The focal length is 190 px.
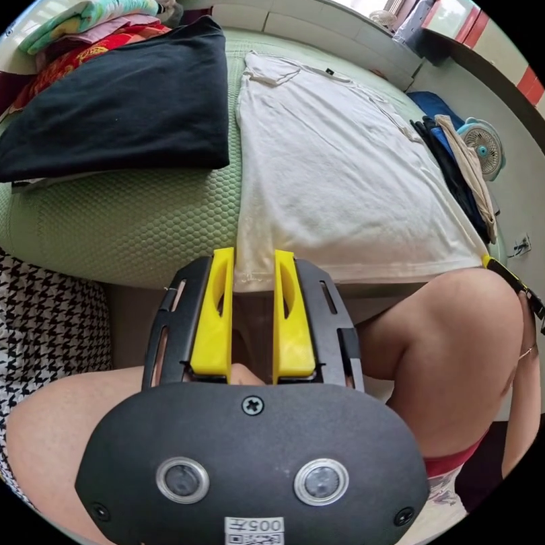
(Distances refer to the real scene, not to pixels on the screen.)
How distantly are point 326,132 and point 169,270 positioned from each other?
0.339 meters

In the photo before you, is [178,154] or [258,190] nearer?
[178,154]

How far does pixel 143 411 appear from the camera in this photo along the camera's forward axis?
0.041 meters

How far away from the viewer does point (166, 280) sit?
0.209m

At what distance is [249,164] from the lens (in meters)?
0.214

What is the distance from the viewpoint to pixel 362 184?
262 mm

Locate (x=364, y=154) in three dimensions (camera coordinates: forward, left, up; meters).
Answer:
(0.287, -0.175, 0.214)

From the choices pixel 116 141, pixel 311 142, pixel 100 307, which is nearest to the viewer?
pixel 116 141

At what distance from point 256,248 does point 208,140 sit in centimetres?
13.4

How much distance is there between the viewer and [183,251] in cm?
19.6

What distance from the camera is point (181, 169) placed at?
185 mm

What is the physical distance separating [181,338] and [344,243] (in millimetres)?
228

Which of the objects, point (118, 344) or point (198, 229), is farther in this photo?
point (118, 344)

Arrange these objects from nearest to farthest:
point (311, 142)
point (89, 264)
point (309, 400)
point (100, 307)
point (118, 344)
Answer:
1. point (309, 400)
2. point (89, 264)
3. point (311, 142)
4. point (100, 307)
5. point (118, 344)

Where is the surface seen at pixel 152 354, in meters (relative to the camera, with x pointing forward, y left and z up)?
(0.062, 0.047, -0.034)

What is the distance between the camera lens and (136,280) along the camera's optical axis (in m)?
0.202

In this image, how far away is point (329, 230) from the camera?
0.234 meters

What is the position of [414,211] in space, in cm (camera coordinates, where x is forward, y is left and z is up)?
(28.1, -26.2, 10.6)

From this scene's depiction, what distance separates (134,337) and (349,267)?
70.1cm

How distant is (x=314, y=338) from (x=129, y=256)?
21.6cm

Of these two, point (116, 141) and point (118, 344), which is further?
point (118, 344)

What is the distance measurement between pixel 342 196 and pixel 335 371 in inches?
9.55

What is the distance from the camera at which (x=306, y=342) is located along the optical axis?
2.96 inches
